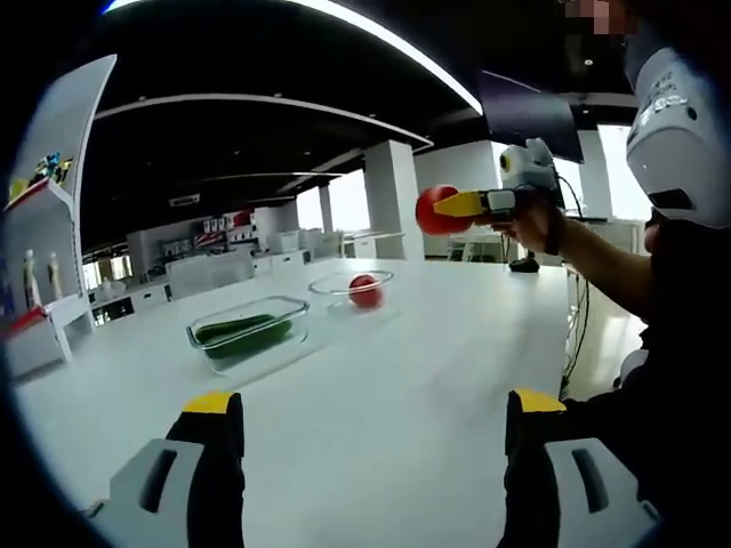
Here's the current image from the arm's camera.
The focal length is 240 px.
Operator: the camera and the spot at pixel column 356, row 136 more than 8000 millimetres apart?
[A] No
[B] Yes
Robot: A
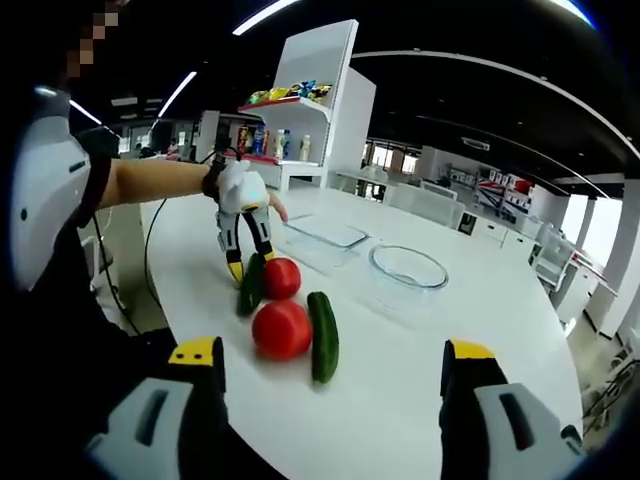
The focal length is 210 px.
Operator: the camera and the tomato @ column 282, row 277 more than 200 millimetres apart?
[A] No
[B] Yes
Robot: B
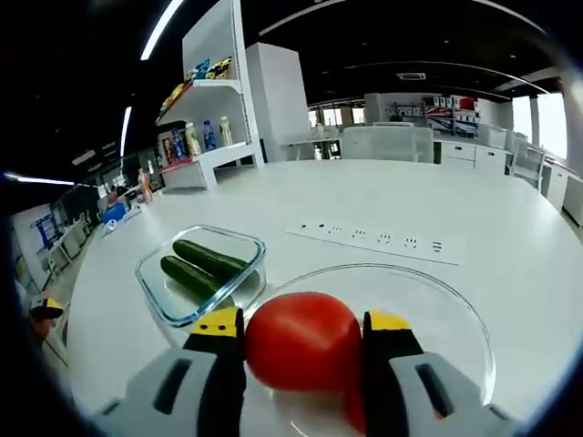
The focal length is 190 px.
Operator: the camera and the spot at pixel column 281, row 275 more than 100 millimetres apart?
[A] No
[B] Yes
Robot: B
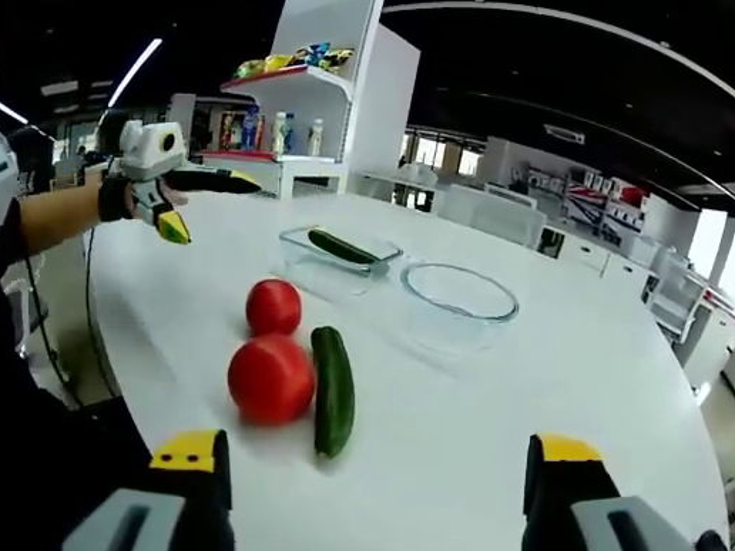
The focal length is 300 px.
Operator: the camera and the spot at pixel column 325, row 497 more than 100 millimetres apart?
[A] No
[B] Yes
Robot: B
